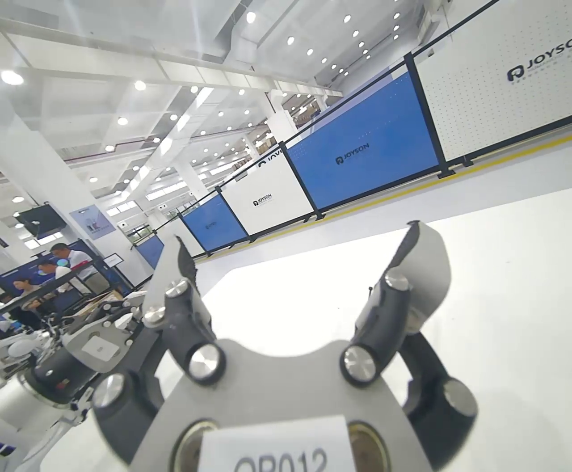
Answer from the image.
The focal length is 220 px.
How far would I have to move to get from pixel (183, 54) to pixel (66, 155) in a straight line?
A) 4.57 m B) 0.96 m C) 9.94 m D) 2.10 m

A)

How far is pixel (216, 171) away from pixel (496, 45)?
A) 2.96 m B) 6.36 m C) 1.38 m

B)

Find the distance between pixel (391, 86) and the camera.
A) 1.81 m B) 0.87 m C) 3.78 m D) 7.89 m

A)

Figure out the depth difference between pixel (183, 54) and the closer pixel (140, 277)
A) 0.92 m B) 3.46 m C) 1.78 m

A)

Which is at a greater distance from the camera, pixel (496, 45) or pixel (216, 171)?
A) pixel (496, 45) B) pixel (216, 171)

B)

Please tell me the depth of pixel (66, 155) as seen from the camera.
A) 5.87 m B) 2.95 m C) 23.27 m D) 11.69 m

A)

